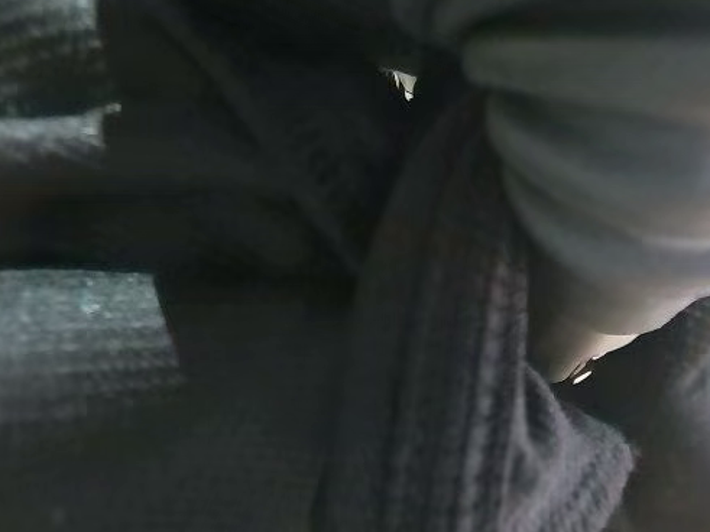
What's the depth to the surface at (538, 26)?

Estimated at 57 millimetres.

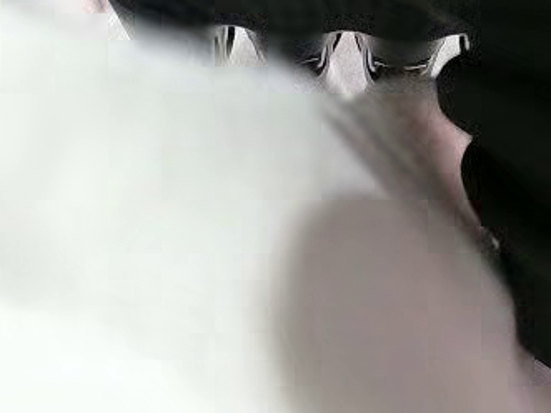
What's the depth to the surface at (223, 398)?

Estimated at 93 millimetres.

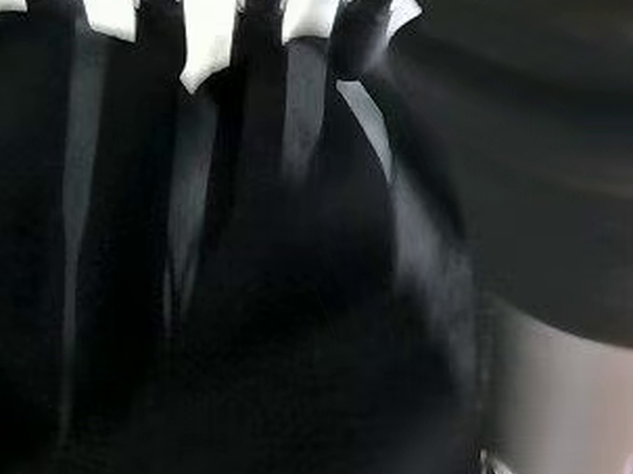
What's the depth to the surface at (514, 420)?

Estimated at 79 millimetres.

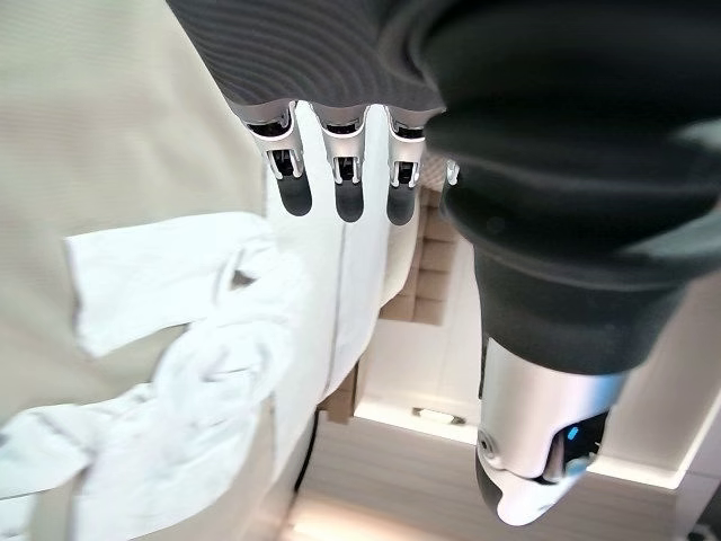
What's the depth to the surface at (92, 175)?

Estimated at 282 millimetres.

